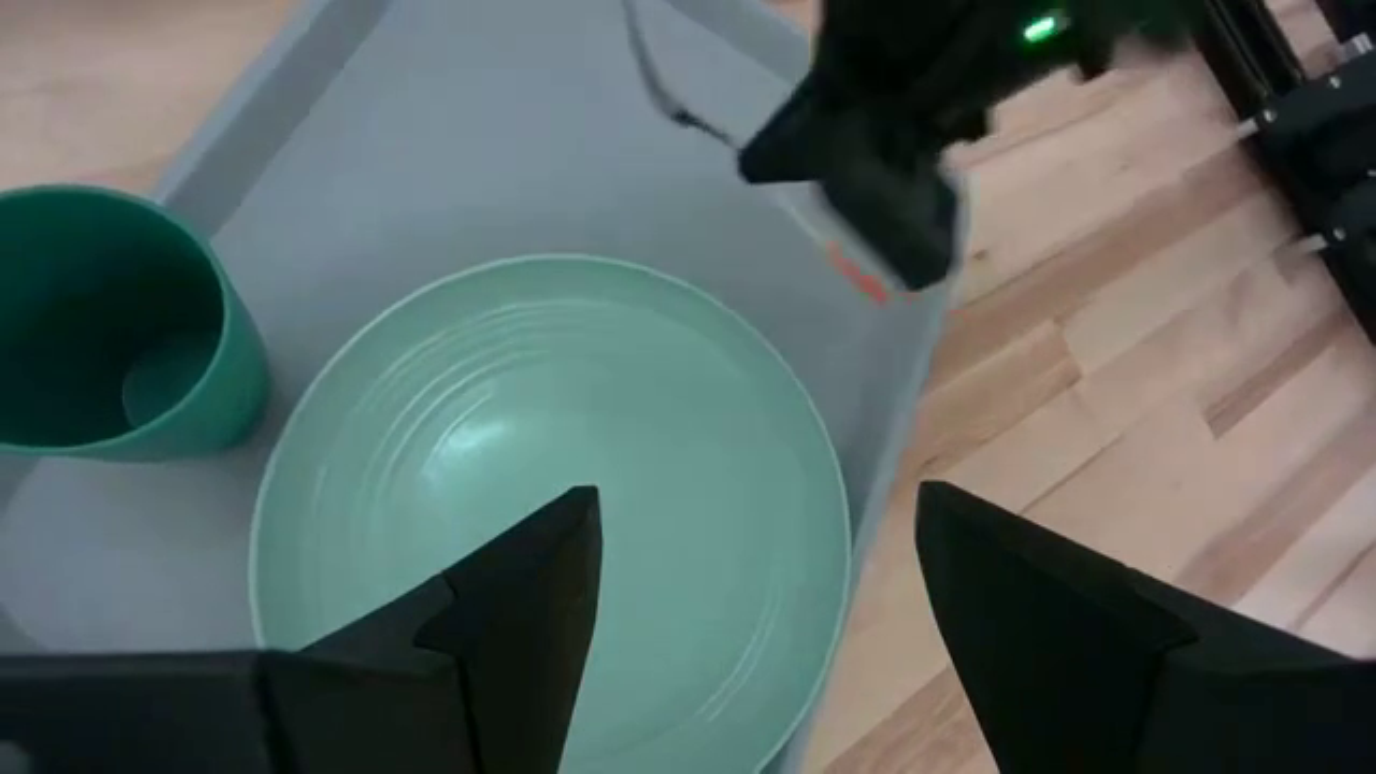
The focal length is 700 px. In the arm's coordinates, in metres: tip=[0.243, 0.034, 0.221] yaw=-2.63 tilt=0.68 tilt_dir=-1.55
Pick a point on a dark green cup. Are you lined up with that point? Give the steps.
Dark green cup: at (132, 345)
Going straight down, the gripper lands at: (539, 548)
Gap right in the picture ≈ -0.166 m
Gap up in the picture ≈ 0.077 m
Picture right, in the arm's axes = (cos(yaw), sin(yaw)) = (cos(-2.63), sin(-2.63)) = (-0.872, -0.490)
Picture up, in the arm's axes = (-sin(yaw), cos(yaw)) = (0.490, -0.872)
Move = gap right × picture right + gap up × picture up = -0.166 × (-0.872, -0.490) + 0.077 × (0.490, -0.872) = (0.182, 0.014) m
Target = tip + move = (0.243, 0.034) + (0.182, 0.014) = (0.425, 0.048) m
Length of the move = √(0.182² + 0.014²) = 0.183 m
Lined up (within 0.02 m)? 0.183 ≥ 0.02, so no
